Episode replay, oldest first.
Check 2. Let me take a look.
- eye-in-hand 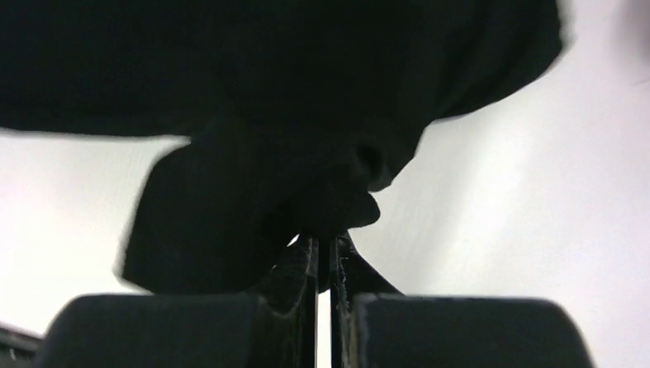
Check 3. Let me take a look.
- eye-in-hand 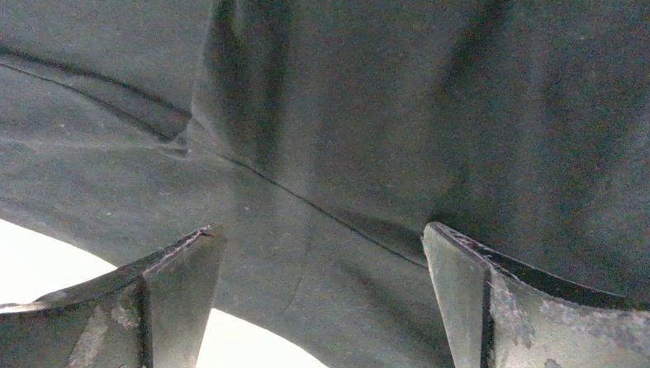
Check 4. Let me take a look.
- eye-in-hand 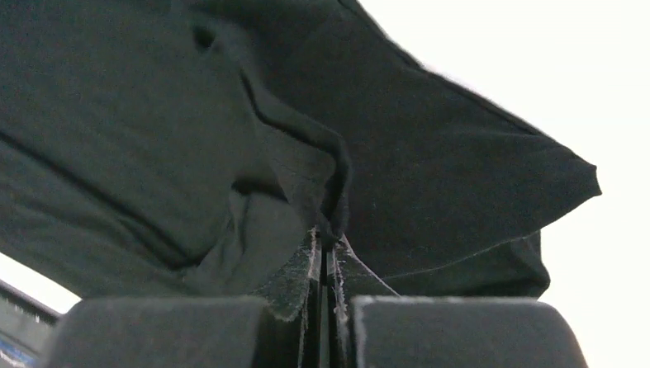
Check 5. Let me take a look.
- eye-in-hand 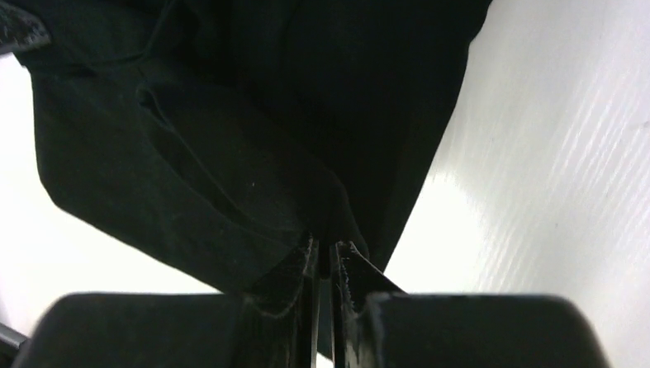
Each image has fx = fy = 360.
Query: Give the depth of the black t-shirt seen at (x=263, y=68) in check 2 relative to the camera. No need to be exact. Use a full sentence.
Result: The black t-shirt seen at (x=263, y=68) in check 2 appears at a camera distance of 29 cm.
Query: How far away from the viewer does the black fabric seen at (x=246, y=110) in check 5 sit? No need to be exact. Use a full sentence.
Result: The black fabric seen at (x=246, y=110) in check 5 lies at roughly 19 cm from the camera.
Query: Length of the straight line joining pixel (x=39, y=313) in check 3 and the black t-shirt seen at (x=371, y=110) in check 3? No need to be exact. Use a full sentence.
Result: The actual distance between pixel (x=39, y=313) in check 3 and the black t-shirt seen at (x=371, y=110) in check 3 is close to 11 cm.
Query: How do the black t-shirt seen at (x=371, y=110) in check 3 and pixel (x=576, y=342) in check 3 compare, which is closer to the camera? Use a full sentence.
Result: Between the black t-shirt seen at (x=371, y=110) in check 3 and pixel (x=576, y=342) in check 3, the one that comes first in depth is pixel (x=576, y=342) in check 3.
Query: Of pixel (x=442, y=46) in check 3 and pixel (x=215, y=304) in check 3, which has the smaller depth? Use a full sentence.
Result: In the comparison between pixel (x=442, y=46) in check 3 and pixel (x=215, y=304) in check 3, the closer to the camera is pixel (x=442, y=46) in check 3.
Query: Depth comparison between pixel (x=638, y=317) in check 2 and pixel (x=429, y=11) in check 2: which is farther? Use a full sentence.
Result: Of pixel (x=638, y=317) in check 2 and pixel (x=429, y=11) in check 2, the camera is farther from pixel (x=638, y=317) in check 2.
